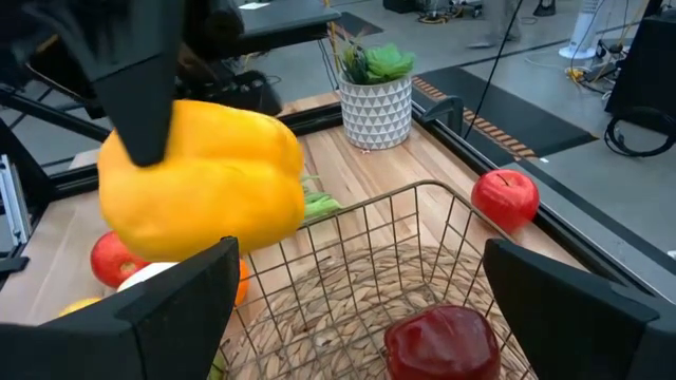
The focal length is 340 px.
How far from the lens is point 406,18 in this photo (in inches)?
176.80

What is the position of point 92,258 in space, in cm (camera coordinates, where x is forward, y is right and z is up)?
(41.3, -29.6, -8.0)

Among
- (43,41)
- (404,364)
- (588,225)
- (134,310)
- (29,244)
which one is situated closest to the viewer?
(134,310)

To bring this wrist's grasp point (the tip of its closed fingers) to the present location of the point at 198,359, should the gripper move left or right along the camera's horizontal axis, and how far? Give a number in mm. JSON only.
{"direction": "left", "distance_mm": 42}

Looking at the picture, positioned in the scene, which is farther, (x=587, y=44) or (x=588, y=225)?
(x=587, y=44)

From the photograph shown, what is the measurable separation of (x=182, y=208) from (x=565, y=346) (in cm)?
12.2

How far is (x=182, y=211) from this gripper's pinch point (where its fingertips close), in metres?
0.07

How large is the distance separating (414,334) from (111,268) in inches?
14.09

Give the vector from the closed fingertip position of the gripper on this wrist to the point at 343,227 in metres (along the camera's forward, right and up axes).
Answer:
(0.382, 0.002, -0.032)

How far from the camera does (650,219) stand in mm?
1456

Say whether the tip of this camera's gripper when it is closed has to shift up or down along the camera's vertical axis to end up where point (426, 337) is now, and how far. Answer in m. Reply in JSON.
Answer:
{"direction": "down", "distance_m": 0.099}

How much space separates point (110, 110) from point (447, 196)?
0.47 meters

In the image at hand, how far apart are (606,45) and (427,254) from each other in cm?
330.1

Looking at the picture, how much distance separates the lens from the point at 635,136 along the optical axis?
1907 mm

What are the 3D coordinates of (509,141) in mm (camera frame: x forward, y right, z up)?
(2041, 1051, 303)

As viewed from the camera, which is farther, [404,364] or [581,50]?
[581,50]

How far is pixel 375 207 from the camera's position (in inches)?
20.29

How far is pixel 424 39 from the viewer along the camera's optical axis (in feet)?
12.24

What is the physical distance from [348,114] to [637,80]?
7.074ft

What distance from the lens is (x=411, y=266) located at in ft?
1.36

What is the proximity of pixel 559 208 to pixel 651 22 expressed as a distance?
1.15 metres

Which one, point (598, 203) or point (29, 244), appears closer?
point (29, 244)

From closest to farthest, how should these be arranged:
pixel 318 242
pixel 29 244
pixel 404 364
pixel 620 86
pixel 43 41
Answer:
1. pixel 43 41
2. pixel 404 364
3. pixel 318 242
4. pixel 29 244
5. pixel 620 86

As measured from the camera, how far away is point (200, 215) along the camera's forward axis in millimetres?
125

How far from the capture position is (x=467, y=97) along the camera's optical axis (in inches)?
99.30

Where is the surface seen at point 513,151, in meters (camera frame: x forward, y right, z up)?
(1.958, 1.033, 0.236)

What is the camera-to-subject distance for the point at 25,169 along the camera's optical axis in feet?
1.92
